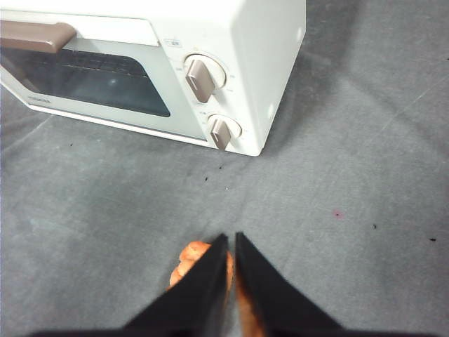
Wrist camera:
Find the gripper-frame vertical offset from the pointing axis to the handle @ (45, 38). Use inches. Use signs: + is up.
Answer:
3.0
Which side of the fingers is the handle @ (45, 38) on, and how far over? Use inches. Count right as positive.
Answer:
-5.9
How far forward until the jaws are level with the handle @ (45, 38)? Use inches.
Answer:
6.9
